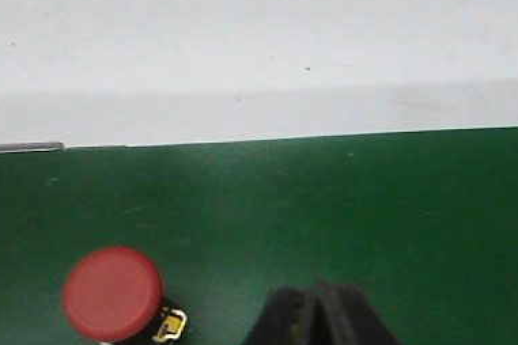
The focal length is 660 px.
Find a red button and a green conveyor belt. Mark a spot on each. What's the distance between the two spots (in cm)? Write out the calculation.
Red button: at (112, 292), depth ≈ 28.8 cm
Green conveyor belt: at (505, 247), depth ≈ 36.5 cm
Gap across the image ≈ 19.2 cm
Depth gap = 36.5 - 28.8 = 7.7 cm
Straight-line distance = √(gap across the image² + depth gap²) = √(19.2² + 7.7²) = 20.7 cm
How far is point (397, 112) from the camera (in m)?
0.472
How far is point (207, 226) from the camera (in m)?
0.354
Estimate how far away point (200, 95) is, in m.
0.461
